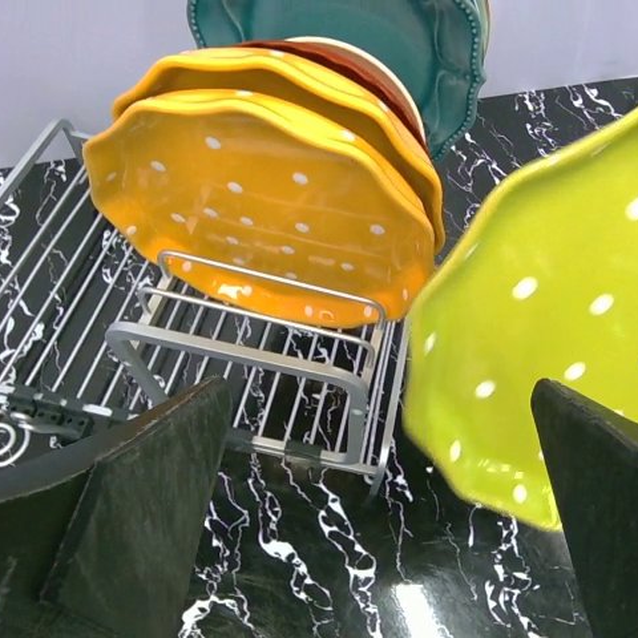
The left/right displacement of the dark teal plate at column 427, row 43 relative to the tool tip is 0.023 m right.
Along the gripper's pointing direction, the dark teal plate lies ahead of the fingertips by 0.282 m.
